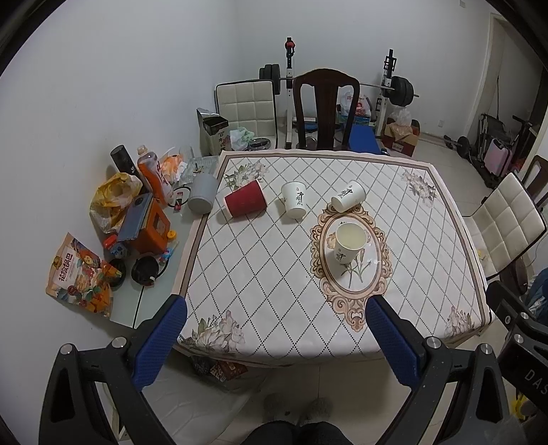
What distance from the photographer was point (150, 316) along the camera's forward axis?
0.461 meters

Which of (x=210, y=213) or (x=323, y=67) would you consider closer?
(x=210, y=213)

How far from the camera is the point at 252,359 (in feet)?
1.367

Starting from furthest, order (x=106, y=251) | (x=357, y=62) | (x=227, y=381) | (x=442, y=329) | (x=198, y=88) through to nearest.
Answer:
(x=357, y=62)
(x=198, y=88)
(x=227, y=381)
(x=106, y=251)
(x=442, y=329)

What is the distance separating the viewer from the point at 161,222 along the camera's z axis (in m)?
0.584

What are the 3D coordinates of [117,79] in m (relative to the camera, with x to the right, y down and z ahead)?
(-0.512, -0.479, 0.465)

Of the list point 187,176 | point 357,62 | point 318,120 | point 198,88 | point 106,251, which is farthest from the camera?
point 357,62

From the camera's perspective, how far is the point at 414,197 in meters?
0.654

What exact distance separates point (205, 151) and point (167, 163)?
0.553 m

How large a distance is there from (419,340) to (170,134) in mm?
1070

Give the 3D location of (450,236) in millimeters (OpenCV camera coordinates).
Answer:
(578, 38, 546)

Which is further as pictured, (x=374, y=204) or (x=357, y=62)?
(x=357, y=62)

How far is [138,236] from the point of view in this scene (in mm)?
497

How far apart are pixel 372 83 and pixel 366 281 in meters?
2.405

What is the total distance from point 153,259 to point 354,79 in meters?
1.415

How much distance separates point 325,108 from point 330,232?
1.006 metres

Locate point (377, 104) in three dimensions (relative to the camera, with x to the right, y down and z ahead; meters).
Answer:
(1.151, -1.334, 2.001)

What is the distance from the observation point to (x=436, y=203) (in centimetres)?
63.4

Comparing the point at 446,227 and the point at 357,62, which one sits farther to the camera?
the point at 357,62

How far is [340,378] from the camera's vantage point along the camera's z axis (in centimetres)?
88.5

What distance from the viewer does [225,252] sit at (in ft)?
1.866

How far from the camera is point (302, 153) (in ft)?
2.704
